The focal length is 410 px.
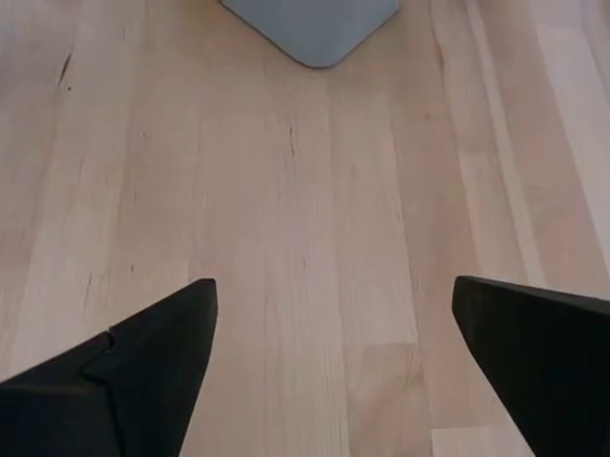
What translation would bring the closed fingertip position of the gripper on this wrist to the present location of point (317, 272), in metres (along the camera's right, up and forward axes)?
(-0.002, -0.009, 0.153)

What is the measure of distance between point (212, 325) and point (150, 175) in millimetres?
196

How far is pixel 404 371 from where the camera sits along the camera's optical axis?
0.246 metres

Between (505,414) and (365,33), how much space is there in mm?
284

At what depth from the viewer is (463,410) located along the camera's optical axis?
241mm

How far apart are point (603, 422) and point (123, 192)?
267 millimetres

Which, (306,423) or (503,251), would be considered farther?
(503,251)

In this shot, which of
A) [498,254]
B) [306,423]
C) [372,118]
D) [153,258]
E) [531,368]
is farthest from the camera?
[372,118]

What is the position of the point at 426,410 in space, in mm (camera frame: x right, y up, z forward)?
(70, -106, 239)

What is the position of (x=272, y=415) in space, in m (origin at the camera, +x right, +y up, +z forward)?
(-0.018, -0.105, 0.230)

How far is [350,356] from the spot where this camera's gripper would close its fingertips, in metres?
0.149

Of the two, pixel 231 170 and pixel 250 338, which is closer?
pixel 250 338

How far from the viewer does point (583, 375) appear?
0.215 feet

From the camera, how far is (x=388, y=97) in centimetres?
31.6

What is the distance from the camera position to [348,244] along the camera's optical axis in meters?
0.271

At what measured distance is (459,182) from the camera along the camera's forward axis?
296 millimetres

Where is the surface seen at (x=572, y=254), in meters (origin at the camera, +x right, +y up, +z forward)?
(0.185, -0.018, 0.285)

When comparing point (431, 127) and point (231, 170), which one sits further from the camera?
point (431, 127)

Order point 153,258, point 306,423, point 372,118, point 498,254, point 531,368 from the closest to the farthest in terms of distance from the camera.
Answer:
point 531,368 → point 306,423 → point 153,258 → point 498,254 → point 372,118

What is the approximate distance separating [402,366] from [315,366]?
5.2 centimetres

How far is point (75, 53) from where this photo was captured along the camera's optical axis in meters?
0.302

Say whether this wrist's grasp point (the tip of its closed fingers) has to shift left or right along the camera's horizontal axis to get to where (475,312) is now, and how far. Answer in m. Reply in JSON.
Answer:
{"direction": "right", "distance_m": 0.031}

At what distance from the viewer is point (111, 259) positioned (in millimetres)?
251

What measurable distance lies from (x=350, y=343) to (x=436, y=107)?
191mm

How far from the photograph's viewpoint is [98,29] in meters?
0.311

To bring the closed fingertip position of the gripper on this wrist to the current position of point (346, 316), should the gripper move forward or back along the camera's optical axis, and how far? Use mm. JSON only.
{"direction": "forward", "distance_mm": 145}

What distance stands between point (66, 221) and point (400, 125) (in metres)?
0.238
